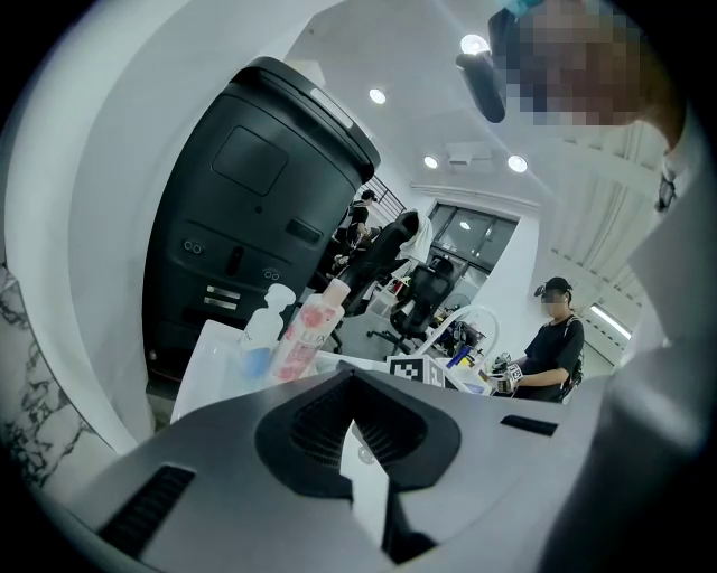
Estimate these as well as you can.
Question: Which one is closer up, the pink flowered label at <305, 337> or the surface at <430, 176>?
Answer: the pink flowered label at <305, 337>

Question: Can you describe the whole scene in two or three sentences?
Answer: In the foreground is a grey gripper with black ridged jaws, and just past it a pink-patterned bottle and a white-topped bottle stand on a white surface. Behind them are a large black object tilted by the lens, black office chairs, a person in a black cap and dark T-shirt on the right, and another dark-clothed person further back. A person with a blurred face leans in at the top right, under a white ceiling with round lights.

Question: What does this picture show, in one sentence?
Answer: A fisheye view over a gripper shows two toiletry bottles on a white surface in a bright white room, with people, office chairs and a large black panel-like object beyond.

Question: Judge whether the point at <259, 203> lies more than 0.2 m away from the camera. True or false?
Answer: true

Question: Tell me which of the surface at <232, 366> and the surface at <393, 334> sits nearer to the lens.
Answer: the surface at <232, 366>

